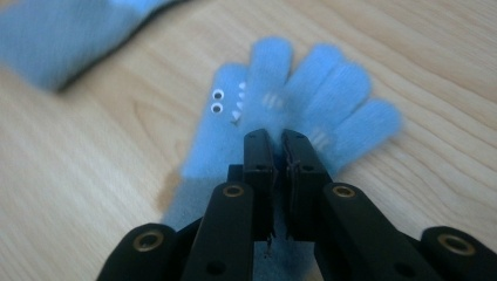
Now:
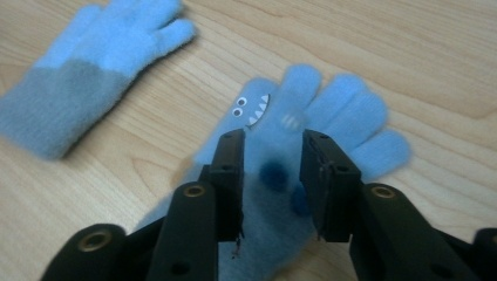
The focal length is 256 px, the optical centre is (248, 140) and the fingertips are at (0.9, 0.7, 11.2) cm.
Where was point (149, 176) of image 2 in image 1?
[151, 123]
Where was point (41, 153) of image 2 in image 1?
[34, 79]
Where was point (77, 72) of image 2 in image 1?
[85, 0]
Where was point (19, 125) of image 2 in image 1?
[13, 42]
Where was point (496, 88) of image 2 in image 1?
out of view
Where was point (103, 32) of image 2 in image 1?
out of view
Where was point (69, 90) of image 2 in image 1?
[74, 15]
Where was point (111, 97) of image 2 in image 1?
[120, 32]
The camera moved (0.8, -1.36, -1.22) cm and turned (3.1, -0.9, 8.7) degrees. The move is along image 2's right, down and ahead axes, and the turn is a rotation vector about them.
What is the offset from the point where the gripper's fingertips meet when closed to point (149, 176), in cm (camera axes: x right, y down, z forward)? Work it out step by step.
In image 1: (151, 123)
Lens distortion: small
With the camera's turn undone = (151, 123) rotated by (-3.1, 0.9, -8.7) degrees = (155, 151)
Disparity in y = 151 - 176 = -25 px
Pixels from centre = 151 - 140 = 11 px
Depth = (focal length · move down - pixels from centre · move ahead) / disparity = (256 · (-1.36) - 11 · (-1.22)) / (-25) = (-348.16 - (-13.42)) / (-25) = -334.74 / (-25) = 13.4 cm
Right of the camera = (x - centre x) · depth / focal length = (149 - 248) · 13.4 / 256 = -5.2 cm
Down from the camera = (y - centre y) · depth / focal length = (176 - 140) · 13.4 / 256 = 1.9 cm
Offset = (right, down, depth) - fingertips = (-5.2, 1.9, 13.4) - (0.9, 0.7, 11.2) = (-6.1, 1.2, 2.2) cm
Between the fingers? no
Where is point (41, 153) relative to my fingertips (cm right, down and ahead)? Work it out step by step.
In image 1: (34, 79)
Lens distortion: small
With the camera's turn undone = (34, 79) rotated by (-3.1, 0.9, -8.7) degrees = (37, 126)
Disparity in y = 126 - 153 = -27 px
Pixels from centre = 126 - 140 = -14 px
Depth = (focal length · move down - pixels from centre · move ahead) / disparity = (256 · (-1.36) - (-14) · (-1.22)) / (-27) = (-348.16 - 17.08) / (-27) = -365.24 / (-27) = 13.5 cm
Right of the camera = (x - centre x) · depth / focal length = (41 - 248) · 13.5 / 256 = -10.9 cm
Down from the camera = (y - centre y) · depth / focal length = (153 - 140) · 13.5 / 256 = 0.7 cm
Offset = (right, down, depth) - fingertips = (-10.9, 0.7, 13.5) - (0.9, 0.7, 11.2) = (-11.8, 0.0, 2.3) cm
Between the fingers? no
